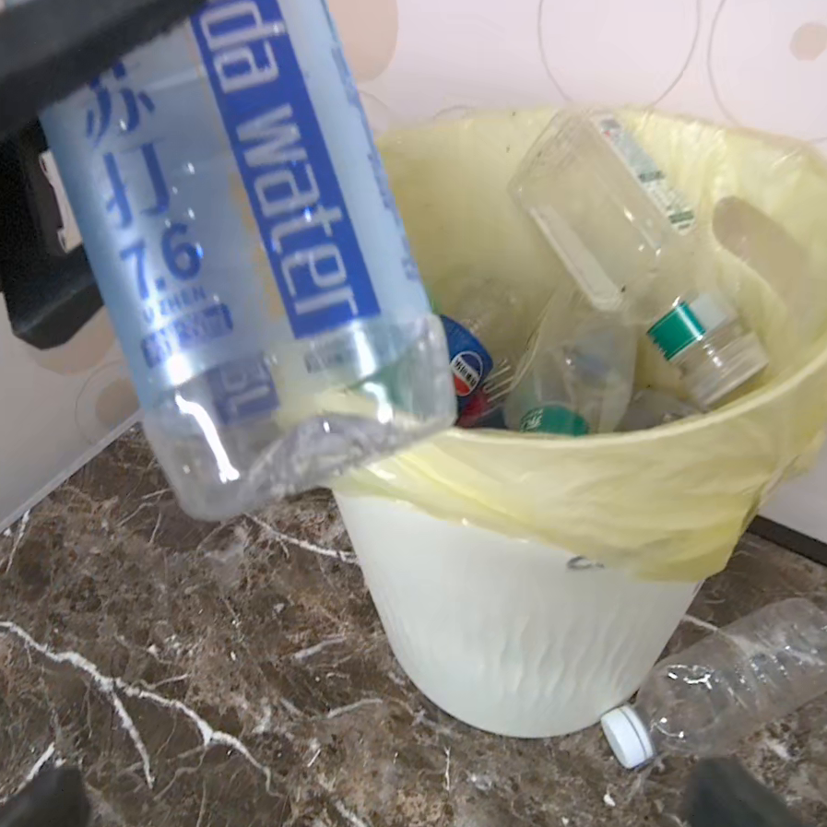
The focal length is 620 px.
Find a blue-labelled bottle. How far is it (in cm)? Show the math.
Location: (218, 164)
Endpoints: (173, 29), (327, 478)
Size in the image = sqrt((327 - 173)^2 + (478 - 29)^2) = 475 px
Real size: about 7.7 cm
Distance = focal length * real size / size in the image = 620 * 7.7 / 475 = 10.1 cm
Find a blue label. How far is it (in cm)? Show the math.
Location: (250, 64)
Endpoints: (228, 137), (313, 109)
Size in the image = sqrt((313 - 228)^2 + (137 - 109)^2) = 89 px
Real size: about 1.6 cm
Distance = focal length * real size / size in the image = 620 * 1.6 / 89 = 11.1 cm
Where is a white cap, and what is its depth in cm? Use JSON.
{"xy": [624, 726], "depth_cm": 39.5}
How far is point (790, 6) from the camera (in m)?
0.336
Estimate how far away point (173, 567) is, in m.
0.554
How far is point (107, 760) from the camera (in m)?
0.449
